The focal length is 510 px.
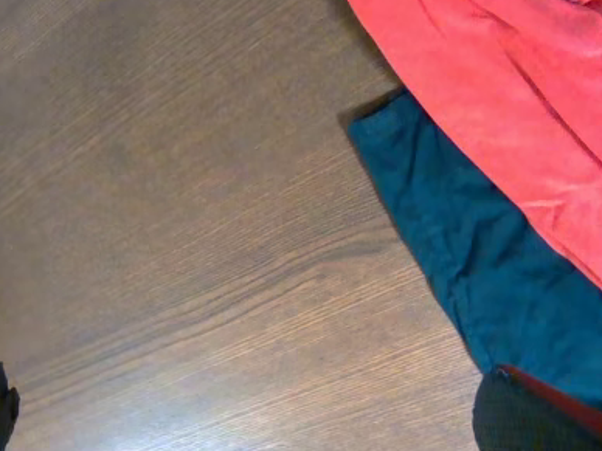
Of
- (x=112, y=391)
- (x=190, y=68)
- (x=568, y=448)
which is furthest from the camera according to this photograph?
(x=112, y=391)

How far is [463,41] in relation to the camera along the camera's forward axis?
0.297 m

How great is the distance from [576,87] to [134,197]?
302mm

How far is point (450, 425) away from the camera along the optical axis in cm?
36.8

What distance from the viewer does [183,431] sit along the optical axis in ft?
1.357

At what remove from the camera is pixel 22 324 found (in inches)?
16.95

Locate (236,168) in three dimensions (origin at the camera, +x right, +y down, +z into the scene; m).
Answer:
(-0.048, -0.042, 0.367)

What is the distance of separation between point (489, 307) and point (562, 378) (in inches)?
2.26

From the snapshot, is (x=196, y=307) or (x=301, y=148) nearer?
(x=301, y=148)

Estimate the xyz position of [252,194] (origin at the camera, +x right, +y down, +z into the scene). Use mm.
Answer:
(-37, -23, 368)

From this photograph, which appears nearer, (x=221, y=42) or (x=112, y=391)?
(x=221, y=42)

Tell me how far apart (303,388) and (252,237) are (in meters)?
0.120

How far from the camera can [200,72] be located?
14.18 inches

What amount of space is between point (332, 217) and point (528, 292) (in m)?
0.130

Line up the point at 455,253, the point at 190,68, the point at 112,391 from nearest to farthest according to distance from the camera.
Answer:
1. the point at 455,253
2. the point at 190,68
3. the point at 112,391

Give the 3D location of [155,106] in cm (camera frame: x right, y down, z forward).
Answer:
(-11.1, -9.1, 37.1)

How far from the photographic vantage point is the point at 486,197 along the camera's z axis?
1.068 ft

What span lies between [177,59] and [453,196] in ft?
0.711

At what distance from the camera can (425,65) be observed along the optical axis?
0.307 m

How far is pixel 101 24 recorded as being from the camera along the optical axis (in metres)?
0.370

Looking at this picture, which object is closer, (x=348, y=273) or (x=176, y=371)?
(x=348, y=273)

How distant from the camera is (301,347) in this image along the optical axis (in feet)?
1.248

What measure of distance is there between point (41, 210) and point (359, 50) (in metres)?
0.288
